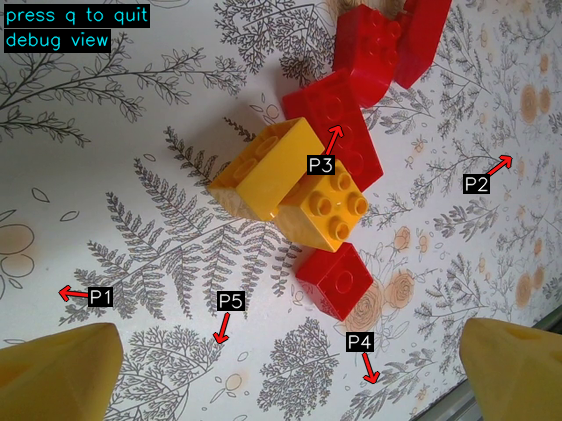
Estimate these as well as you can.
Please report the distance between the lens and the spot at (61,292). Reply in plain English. 133 mm from the camera.
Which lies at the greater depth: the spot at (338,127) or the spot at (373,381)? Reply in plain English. The spot at (373,381) is further away.
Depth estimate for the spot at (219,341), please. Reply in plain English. About 173 mm from the camera.
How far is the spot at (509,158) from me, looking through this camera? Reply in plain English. Depth: 336 mm.
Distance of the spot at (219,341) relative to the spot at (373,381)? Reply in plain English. 133 mm
